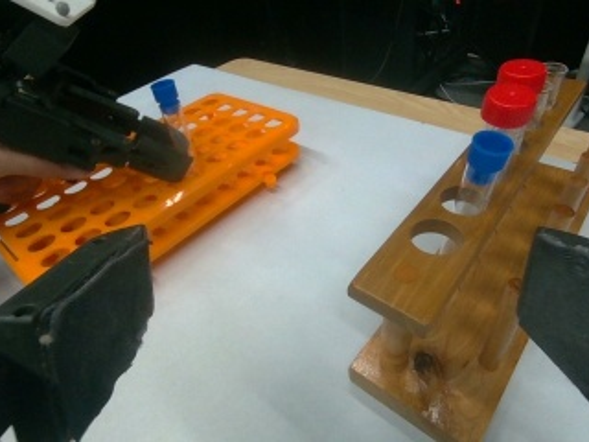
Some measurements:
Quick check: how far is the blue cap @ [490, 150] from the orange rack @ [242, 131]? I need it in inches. 9.2 inches.
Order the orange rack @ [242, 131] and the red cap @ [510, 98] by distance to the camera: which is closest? The red cap.
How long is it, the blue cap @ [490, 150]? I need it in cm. 2.1 centimetres.
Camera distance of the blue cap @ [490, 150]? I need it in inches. 6.4 inches.
